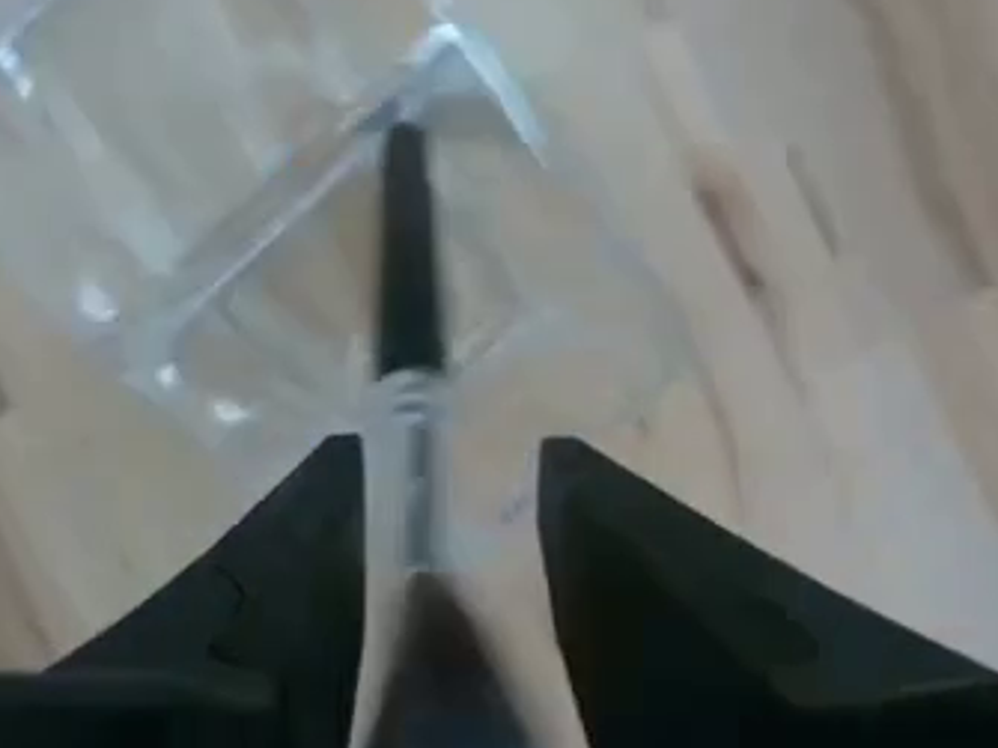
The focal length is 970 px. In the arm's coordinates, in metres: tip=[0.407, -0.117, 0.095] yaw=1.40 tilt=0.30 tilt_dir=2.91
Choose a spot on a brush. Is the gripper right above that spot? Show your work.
Brush: at (409, 314)
Spot straight below the gripper: (401, 360)
Error right in the picture ~ 0.001 m
Error up in the picture ~ 0.009 m
Picture right, in the arm's axes = (cos(yaw), sin(yaw)) = (cos(1.40), sin(1.40)) = (0.170, 0.985)
Picture up, in the arm's axes = (-sin(yaw), cos(yaw)) = (-0.985, 0.170)
Move = error right * picture right + error up * picture up = 0.001 * (0.170, 0.985) + 0.009 * (-0.985, 0.170) = (-0.009, 0.003) m
Goal = tip + move = (0.407, -0.117) + (-0.009, 0.003) = (0.398, -0.114) m
Distance to move = sqrt((-0.009)**2 + 0.003**2) = 0.009 m
Lined up (within 0.02 m)? 0.009 < 0.02, so yes
